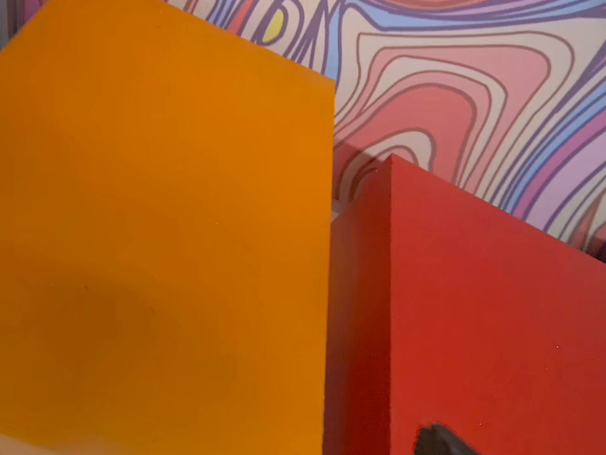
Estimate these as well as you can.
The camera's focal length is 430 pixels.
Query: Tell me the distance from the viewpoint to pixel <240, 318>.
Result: Approximately 232 millimetres
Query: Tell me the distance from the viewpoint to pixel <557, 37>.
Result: Approximately 407 millimetres
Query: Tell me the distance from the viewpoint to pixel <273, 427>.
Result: Approximately 212 millimetres
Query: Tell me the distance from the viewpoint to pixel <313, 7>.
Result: Approximately 391 millimetres
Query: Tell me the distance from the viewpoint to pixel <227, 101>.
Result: Approximately 321 millimetres
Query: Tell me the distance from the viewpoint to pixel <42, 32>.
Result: Approximately 268 millimetres
